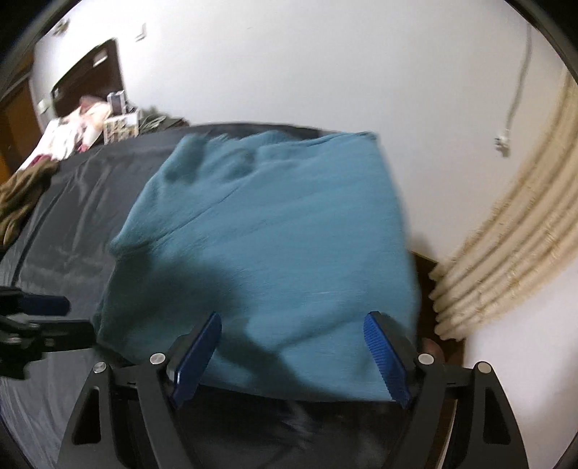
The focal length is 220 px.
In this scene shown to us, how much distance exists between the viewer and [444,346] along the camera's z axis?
78.9 cm

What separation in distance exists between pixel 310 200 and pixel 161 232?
11.5cm

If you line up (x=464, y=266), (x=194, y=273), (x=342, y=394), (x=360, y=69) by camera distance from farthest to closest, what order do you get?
(x=464, y=266), (x=360, y=69), (x=194, y=273), (x=342, y=394)

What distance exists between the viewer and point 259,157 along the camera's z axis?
0.20 meters

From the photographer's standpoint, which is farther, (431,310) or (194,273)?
(431,310)

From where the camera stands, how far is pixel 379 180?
0.17 metres

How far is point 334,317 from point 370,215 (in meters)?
0.08

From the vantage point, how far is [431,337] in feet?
2.69

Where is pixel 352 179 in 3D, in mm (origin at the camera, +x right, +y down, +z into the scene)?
(52, -59, 172)

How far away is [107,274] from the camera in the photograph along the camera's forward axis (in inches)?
7.15

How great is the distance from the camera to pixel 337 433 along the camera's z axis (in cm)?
12.5

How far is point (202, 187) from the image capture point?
17.3 cm

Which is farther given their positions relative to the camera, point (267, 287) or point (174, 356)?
point (267, 287)

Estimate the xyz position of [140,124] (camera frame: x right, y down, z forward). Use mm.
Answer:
(-757, -639, 803)

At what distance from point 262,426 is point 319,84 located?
0.86 meters

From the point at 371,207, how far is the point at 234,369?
5.45 inches

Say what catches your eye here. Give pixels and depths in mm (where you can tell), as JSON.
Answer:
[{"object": "brown garment", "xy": [22, 202]}, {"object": "brown floor", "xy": [423, 263], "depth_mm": 942}]

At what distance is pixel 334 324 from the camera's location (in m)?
0.11
